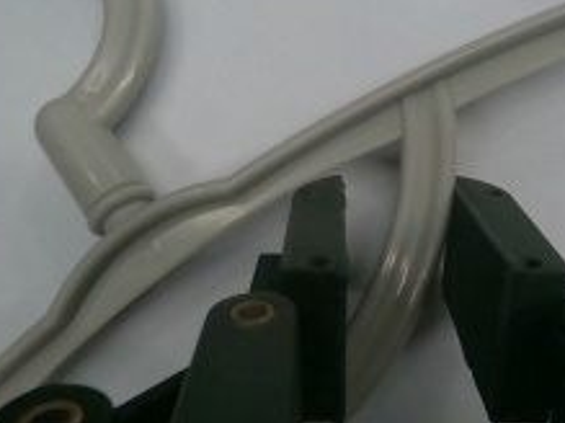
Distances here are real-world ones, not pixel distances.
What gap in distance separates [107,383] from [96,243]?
2.6cm

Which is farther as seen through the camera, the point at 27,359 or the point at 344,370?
the point at 27,359

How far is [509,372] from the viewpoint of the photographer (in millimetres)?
69

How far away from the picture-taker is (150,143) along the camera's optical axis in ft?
0.387

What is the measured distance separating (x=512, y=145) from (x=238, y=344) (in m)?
0.073

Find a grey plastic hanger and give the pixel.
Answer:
[519, 52]

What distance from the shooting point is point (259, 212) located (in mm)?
98

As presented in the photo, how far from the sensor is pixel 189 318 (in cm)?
11.2

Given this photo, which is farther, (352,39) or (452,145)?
(352,39)

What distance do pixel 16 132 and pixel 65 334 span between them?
0.154 feet

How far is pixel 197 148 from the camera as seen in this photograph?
117 millimetres

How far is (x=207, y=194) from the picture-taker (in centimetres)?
10.5

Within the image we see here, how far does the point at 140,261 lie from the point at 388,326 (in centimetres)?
4.8

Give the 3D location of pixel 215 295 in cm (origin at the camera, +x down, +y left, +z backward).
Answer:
(1.6, 1.3, -11.1)

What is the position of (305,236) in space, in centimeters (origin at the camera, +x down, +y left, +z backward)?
(0.3, -0.3, -7.6)

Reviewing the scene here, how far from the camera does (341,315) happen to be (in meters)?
0.070

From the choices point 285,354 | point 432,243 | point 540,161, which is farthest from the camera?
point 540,161

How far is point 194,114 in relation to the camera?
0.117m
